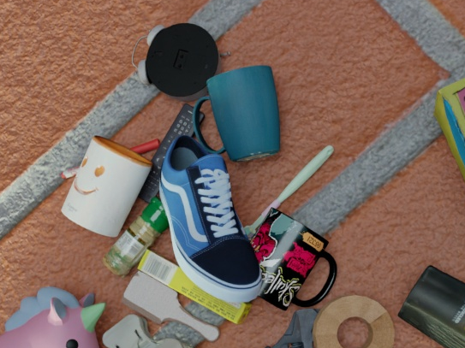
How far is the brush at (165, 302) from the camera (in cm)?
101.5
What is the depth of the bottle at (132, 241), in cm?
101.3
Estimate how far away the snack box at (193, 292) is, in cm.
99.4
